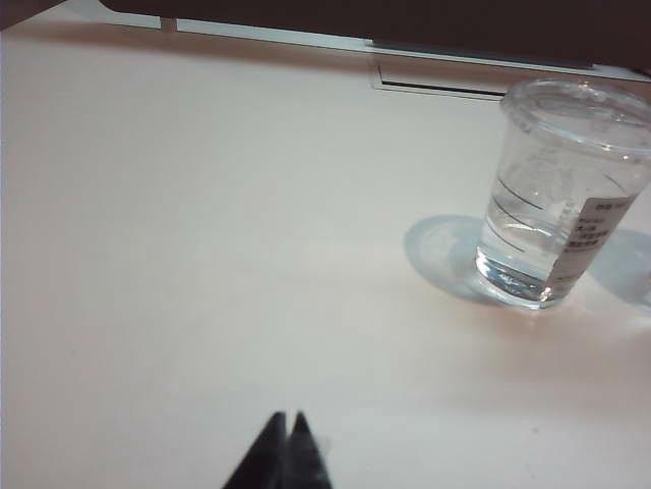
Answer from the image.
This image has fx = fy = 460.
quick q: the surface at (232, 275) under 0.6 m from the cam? Yes.
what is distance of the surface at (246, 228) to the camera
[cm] It's 34.4 cm away.
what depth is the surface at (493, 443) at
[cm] 22.8 cm from the camera.
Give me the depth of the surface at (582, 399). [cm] Somewhere near 25.4 cm.
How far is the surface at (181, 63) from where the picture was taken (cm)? About 60.4 cm.
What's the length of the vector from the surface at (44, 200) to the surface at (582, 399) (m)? ~0.383 m
